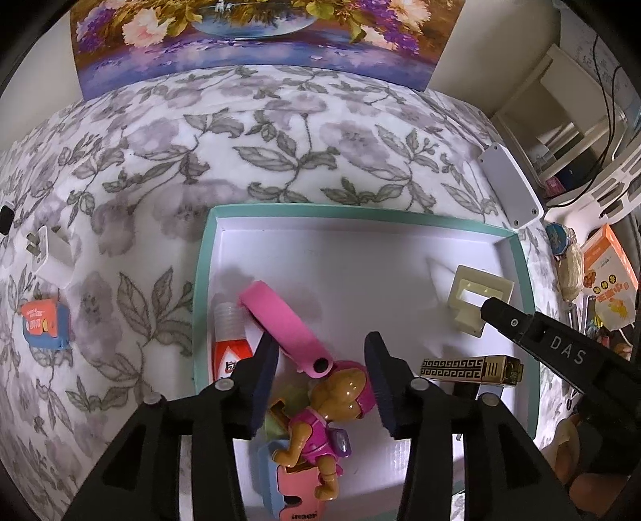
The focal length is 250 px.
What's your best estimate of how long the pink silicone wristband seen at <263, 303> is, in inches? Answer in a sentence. It measures roughly 2.3 inches.
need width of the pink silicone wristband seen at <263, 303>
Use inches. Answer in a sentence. That'd be about 0.6 inches.
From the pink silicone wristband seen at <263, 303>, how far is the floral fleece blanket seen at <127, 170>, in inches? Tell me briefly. Approximately 7.9 inches.
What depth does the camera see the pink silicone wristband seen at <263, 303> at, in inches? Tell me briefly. Roughly 4.6 inches.
